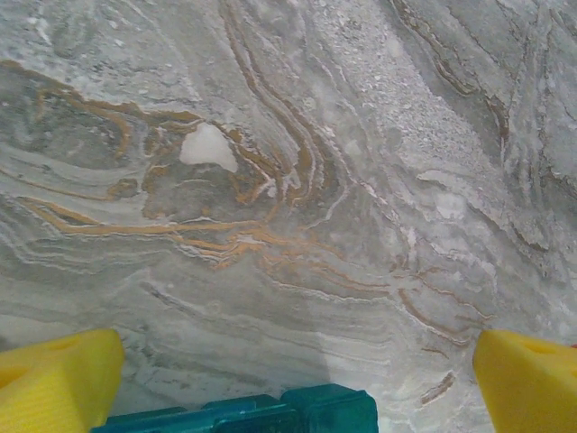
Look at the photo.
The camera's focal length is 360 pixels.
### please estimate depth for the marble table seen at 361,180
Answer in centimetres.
16.5

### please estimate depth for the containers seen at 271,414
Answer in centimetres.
10.6

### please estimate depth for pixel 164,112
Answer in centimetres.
12.8

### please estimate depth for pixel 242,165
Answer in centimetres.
13.8

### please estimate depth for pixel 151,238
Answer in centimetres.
11.8

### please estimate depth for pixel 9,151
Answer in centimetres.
10.3

